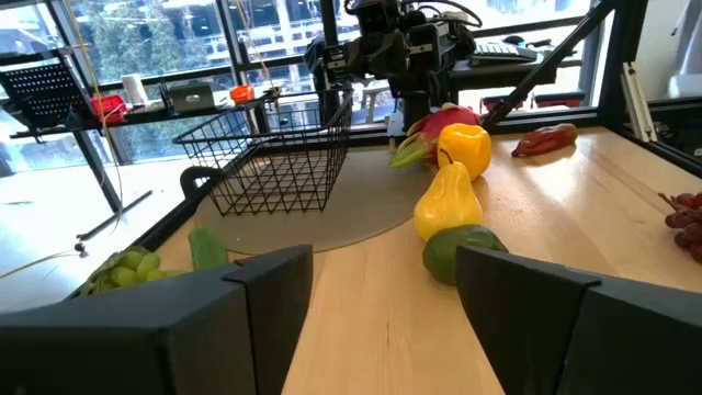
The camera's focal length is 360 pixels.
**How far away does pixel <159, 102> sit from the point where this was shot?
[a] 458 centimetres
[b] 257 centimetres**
[b]

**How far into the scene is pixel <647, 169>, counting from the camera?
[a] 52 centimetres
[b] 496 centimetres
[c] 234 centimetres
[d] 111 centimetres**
[a]

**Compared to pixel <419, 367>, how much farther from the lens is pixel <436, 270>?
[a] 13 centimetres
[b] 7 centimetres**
[b]

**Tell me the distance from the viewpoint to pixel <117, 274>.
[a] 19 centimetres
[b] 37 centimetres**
[b]

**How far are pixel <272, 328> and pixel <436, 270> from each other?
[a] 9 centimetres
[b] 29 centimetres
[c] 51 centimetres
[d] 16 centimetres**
[b]

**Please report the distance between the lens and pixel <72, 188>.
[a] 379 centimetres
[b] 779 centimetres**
[a]

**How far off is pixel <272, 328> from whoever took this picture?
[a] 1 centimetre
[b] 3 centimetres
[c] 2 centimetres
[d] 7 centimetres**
[d]

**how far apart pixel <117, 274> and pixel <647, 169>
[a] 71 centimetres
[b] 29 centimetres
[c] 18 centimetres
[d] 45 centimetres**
[a]

